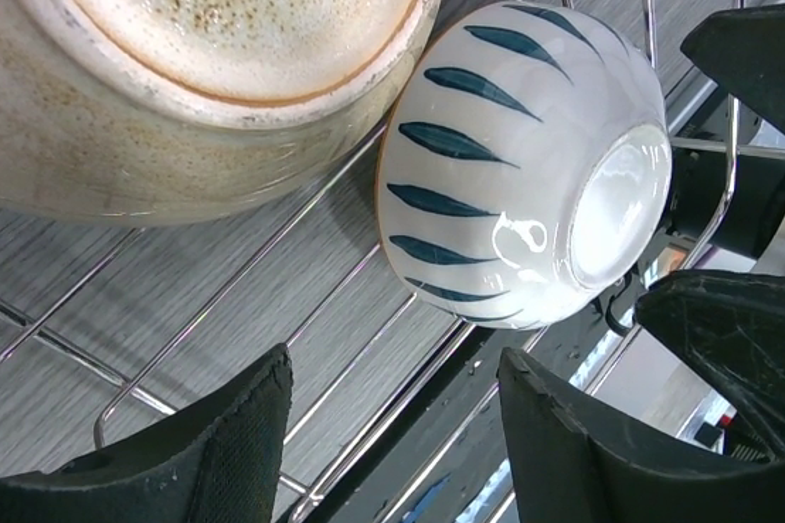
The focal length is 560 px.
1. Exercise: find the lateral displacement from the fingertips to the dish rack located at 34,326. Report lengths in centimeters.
10 centimeters to the left or so.
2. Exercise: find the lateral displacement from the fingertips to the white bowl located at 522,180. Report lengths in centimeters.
3 centimeters to the right or so.
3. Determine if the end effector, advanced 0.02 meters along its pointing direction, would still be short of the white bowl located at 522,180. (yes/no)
Yes.
